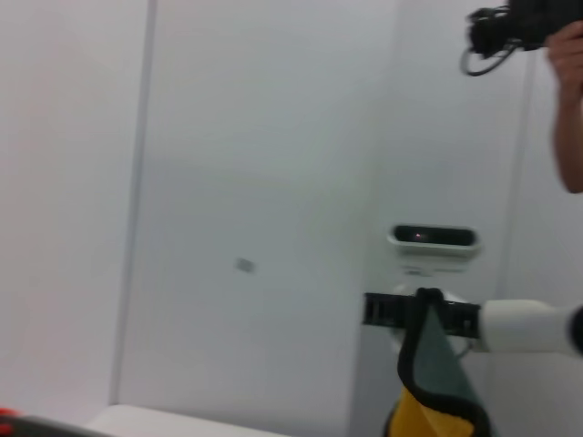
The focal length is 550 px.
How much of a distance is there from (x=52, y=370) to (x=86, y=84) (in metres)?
0.394

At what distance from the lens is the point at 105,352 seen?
89.3 cm

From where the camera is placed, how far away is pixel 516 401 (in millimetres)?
1037

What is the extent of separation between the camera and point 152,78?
0.891m

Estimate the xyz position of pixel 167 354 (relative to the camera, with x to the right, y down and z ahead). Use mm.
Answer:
(-198, 224, 931)

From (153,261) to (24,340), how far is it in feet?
0.838

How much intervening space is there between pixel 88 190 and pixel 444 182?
75.7 cm

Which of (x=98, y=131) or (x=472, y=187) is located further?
(x=472, y=187)

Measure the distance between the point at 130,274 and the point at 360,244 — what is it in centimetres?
38.3

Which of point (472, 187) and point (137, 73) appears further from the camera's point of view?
point (472, 187)

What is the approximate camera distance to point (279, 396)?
940 mm

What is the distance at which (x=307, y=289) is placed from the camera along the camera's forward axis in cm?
92.8

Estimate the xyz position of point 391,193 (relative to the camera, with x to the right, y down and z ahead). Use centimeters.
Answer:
(23.1, -6.0, 121.3)

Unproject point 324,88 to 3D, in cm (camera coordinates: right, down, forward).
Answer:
(6.4, -21.5, 90.2)

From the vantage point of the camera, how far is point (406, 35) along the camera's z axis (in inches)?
46.73

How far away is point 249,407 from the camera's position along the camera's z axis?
0.941 metres

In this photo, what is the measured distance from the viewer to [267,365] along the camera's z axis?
936 mm

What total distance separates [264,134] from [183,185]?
0.514 ft

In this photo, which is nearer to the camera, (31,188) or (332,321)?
(31,188)

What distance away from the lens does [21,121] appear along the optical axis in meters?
0.645

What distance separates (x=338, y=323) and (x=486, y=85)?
0.631m
